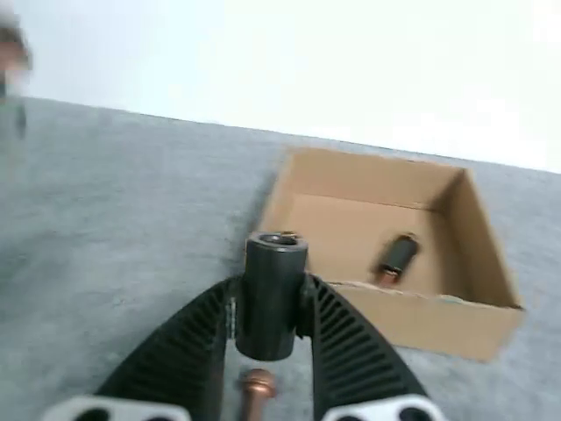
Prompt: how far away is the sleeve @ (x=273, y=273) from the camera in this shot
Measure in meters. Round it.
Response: Approximately 0.12 m.

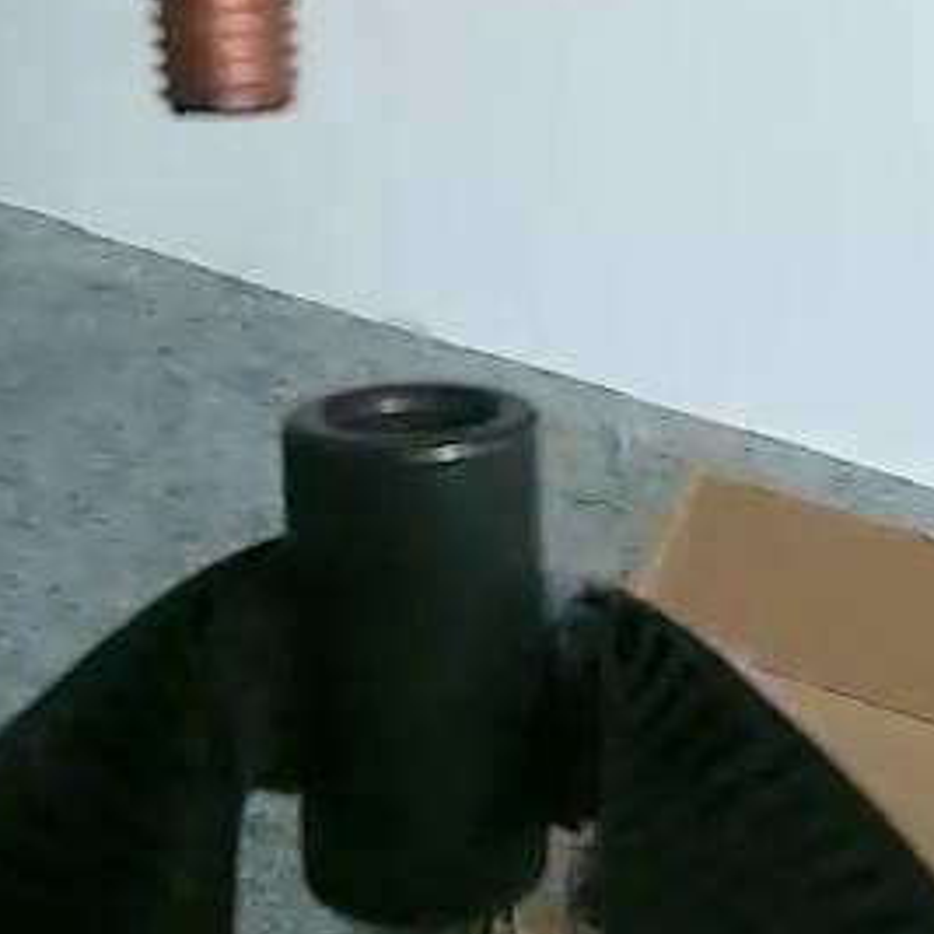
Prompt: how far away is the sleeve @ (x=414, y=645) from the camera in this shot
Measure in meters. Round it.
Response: Approximately 0.12 m.

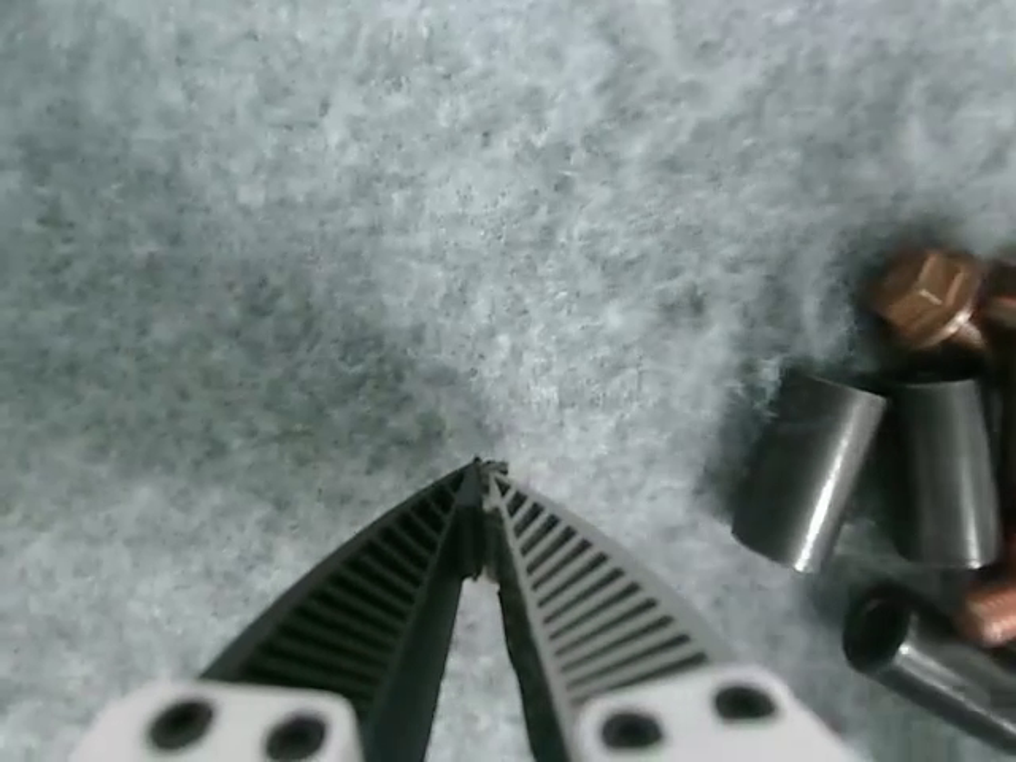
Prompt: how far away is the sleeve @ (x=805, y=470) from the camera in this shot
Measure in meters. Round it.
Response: Approximately 0.13 m.

